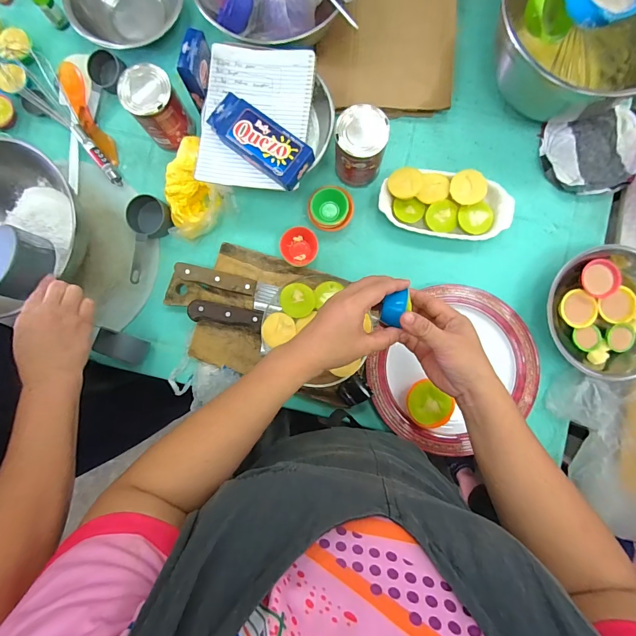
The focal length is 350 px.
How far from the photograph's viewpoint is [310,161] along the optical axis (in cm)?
48.0

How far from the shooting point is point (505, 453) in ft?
1.120

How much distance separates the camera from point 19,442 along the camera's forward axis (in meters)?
0.333

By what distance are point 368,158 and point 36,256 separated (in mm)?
457

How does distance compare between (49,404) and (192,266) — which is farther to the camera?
(192,266)

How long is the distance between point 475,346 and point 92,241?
57.4 centimetres

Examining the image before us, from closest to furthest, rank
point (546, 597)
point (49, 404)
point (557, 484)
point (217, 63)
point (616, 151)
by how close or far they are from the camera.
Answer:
point (546, 597)
point (557, 484)
point (49, 404)
point (217, 63)
point (616, 151)

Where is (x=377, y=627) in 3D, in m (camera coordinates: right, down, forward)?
(0.030, 0.158, 0.181)

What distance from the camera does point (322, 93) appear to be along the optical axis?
1.720 ft

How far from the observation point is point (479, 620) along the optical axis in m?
0.186

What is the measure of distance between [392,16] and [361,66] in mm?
95

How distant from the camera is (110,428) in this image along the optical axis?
0.578 m

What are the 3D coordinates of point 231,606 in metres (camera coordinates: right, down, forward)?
(-0.044, 0.146, 0.178)

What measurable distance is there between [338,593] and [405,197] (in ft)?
1.616

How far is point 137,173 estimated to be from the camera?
58.9 cm

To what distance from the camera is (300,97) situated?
0.502m

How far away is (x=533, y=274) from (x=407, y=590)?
50.9 cm

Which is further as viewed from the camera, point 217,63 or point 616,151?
point 616,151

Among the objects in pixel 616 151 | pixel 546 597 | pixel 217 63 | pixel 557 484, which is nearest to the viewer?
pixel 546 597

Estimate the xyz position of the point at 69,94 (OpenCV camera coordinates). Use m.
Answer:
(-0.402, -0.361, 0.572)

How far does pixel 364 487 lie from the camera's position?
27.6 cm

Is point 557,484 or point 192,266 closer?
point 557,484

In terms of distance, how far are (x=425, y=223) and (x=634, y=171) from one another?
0.329 m
